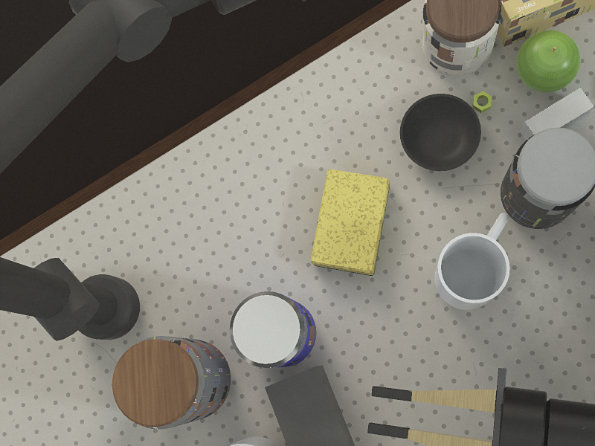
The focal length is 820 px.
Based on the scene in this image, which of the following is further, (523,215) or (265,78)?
(265,78)

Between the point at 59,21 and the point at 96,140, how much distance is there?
45.4 centimetres

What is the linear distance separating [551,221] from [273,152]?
31.4 cm

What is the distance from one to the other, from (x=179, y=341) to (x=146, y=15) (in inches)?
12.49

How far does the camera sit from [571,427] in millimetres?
648

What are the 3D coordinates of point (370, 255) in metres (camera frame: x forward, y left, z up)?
(0.873, -0.078, -0.034)

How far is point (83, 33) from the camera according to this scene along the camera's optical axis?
603 mm

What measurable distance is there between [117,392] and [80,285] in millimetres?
107

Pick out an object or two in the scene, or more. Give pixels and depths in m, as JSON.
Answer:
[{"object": "nut", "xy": [482, 96], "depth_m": 0.909}, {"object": "block", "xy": [559, 114], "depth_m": 0.860}, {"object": "bowl", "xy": [440, 132], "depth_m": 0.911}, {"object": "mug", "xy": [473, 268], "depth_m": 0.882}]

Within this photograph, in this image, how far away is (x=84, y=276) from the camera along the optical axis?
37.15 inches

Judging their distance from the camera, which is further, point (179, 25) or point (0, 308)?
point (179, 25)

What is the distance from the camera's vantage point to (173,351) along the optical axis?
76.9cm

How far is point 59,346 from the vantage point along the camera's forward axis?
3.064ft

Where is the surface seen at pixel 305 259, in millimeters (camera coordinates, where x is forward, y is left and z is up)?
(912, -9, -40)

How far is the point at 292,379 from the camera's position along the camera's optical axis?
837 millimetres

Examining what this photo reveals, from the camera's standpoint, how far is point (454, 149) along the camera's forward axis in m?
0.91

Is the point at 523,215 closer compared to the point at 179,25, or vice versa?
the point at 523,215

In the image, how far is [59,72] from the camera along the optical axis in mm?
584
